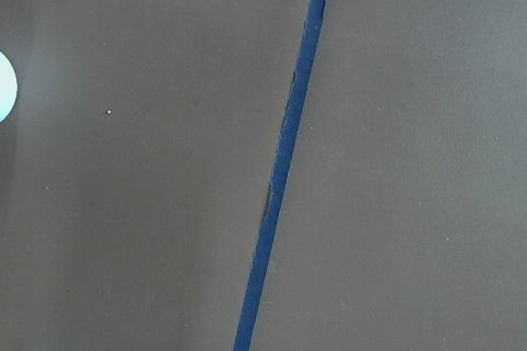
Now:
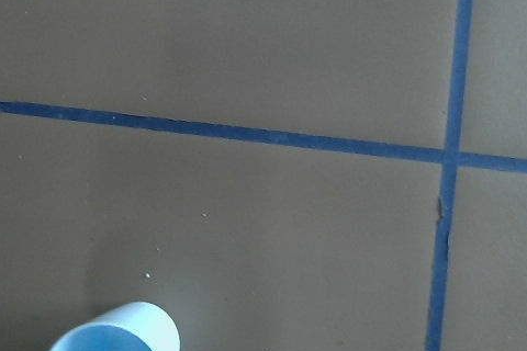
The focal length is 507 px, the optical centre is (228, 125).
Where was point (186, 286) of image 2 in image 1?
[31, 31]
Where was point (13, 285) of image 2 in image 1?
out of view
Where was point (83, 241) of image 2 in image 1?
out of view
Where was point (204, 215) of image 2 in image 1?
out of view
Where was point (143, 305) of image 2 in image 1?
out of view
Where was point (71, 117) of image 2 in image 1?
out of view
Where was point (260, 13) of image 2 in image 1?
out of view
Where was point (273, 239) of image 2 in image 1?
out of view
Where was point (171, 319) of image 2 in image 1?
[10, 63]
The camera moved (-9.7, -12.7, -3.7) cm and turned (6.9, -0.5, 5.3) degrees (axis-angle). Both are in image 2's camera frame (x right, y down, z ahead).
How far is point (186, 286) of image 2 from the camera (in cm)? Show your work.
In image 1: (31, 31)
Lens distortion: small
With the camera's turn undone = (31, 31) rotated by (-6.9, 0.5, -5.3) degrees = (34, 111)
Disparity in y = 111 − 286 = -175 px
Pixels from centre = 111 − 125 = -14 px
Depth = (focal length × move down − pixels from centre × move ahead) ÷ disparity = (507 × (-12.7) − (-14) × (-3.7)) ÷ (-175) = (-6438.9 − 51.8) ÷ (-175) = -6490.7 ÷ (-175) = 37.1 cm
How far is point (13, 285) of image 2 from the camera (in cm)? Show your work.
In image 1: out of view, so can't triangulate
Depth by eye ≈ 38.3 cm
